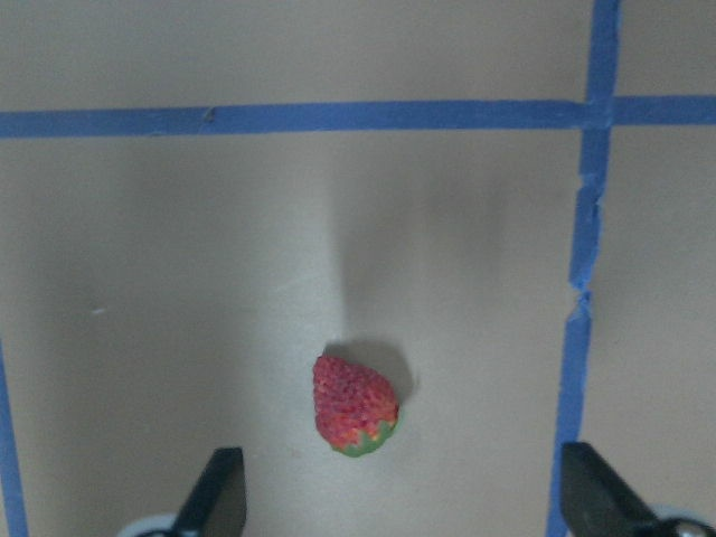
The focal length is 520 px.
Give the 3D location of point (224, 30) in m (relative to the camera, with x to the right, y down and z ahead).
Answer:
(-0.049, -0.086, 0.187)

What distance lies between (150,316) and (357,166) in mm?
103

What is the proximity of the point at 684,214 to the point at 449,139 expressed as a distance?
8.9 centimetres

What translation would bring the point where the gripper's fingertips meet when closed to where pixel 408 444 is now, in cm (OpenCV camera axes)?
(0.8, 1.4, 5.2)

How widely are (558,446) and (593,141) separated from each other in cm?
11.8

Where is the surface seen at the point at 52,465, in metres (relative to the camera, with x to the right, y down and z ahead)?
(-0.136, 0.086, 0.228)

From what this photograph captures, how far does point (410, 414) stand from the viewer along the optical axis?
0.687ft

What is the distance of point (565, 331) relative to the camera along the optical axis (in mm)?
197

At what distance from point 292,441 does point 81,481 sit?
0.098 meters

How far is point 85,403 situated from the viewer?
220mm

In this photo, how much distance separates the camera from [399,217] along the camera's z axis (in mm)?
194

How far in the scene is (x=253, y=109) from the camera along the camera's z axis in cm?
19.1

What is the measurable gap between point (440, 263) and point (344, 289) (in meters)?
0.038

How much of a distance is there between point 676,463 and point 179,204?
220 millimetres

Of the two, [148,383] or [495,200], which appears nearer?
[495,200]

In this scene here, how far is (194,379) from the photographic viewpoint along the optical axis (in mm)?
214

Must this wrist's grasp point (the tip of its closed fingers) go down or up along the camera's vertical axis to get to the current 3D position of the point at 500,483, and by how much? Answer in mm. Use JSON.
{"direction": "down", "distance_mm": 30}

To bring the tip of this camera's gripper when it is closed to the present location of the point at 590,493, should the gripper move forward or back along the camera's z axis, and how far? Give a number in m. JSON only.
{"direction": "back", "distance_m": 0.034}

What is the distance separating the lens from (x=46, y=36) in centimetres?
19.2

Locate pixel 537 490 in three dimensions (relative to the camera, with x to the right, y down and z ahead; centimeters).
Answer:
(7.3, 9.0, 21.1)

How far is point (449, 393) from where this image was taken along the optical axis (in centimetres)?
20.6

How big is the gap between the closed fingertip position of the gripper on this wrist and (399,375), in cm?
4.9

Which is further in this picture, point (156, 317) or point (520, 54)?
point (156, 317)

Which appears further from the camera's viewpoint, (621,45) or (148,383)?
(148,383)

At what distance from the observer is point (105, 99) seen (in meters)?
0.195
